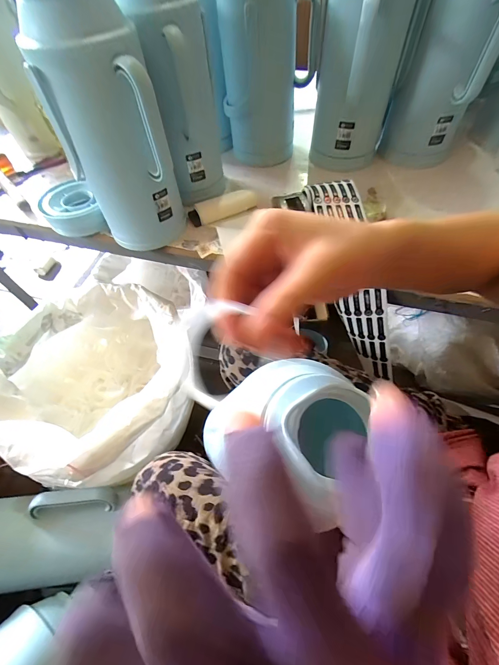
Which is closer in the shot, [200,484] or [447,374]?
[200,484]

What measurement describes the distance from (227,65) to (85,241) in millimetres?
475

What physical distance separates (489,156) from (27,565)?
1252mm

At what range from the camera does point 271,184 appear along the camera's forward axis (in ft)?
2.265

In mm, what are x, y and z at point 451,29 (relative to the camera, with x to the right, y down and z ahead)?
(408, -610, 583)

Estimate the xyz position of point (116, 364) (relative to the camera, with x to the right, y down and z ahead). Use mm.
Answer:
(-298, 71, 651)

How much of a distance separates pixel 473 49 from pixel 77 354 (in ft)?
3.764

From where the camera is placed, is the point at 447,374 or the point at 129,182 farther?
the point at 447,374

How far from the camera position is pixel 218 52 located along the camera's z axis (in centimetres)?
58.8

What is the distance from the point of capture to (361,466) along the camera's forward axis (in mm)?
148

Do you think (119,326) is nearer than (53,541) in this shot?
No

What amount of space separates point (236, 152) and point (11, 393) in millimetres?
717

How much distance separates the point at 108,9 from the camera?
366mm

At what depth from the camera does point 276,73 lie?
0.601 m

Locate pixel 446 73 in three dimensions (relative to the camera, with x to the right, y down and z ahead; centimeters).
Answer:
(45.0, -59.2, 66.2)

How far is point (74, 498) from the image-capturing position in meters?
0.523

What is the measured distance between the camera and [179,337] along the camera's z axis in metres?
0.562

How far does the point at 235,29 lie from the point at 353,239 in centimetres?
63.8

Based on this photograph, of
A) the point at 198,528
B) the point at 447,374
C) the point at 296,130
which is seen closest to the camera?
the point at 198,528

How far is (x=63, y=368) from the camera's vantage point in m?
0.693

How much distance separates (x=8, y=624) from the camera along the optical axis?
45.9 cm

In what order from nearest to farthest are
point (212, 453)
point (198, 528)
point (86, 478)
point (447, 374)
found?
1. point (198, 528)
2. point (212, 453)
3. point (86, 478)
4. point (447, 374)

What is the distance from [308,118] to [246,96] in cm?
38.9
